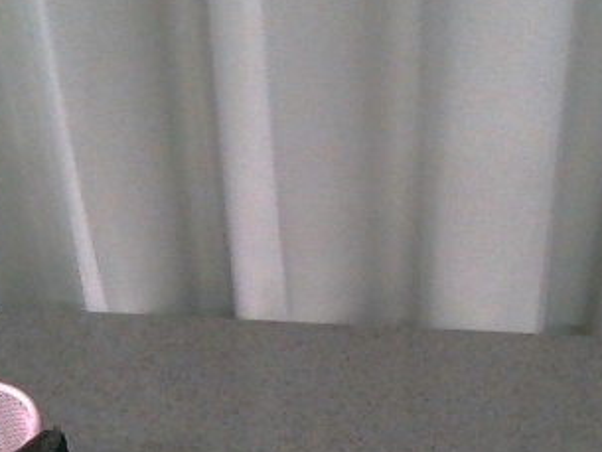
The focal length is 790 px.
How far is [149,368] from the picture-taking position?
602 millimetres

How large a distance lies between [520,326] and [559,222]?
94 millimetres

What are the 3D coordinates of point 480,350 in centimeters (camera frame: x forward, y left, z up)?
(61.1, -14.1, -9.8)

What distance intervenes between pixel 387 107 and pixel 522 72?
0.332 ft

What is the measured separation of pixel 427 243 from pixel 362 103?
13.1 centimetres

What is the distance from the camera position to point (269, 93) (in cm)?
56.4

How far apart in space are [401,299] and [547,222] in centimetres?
14.7

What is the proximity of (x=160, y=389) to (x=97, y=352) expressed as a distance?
7.9 cm

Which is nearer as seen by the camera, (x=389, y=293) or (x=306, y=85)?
(x=306, y=85)

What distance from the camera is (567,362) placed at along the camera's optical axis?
0.59 meters

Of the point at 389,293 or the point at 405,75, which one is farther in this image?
the point at 389,293

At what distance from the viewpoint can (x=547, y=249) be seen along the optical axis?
1.984 feet

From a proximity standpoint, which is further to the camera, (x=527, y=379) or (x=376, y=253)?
(x=376, y=253)

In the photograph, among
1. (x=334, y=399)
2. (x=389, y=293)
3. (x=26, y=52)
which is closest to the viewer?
(x=334, y=399)

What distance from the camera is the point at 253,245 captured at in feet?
2.09

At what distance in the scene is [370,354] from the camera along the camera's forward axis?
61.0 centimetres

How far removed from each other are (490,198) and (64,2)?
13.25 inches

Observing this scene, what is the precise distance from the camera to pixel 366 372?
0.59 meters

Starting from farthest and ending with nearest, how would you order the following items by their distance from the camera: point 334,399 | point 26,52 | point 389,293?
point 389,293 → point 26,52 → point 334,399

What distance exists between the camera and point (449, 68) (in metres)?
0.57

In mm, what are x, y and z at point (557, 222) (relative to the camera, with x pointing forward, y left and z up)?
(609, -200, 3)

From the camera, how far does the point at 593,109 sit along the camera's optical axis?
0.58m

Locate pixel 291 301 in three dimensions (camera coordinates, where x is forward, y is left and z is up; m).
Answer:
(0.651, 0.008, -0.063)
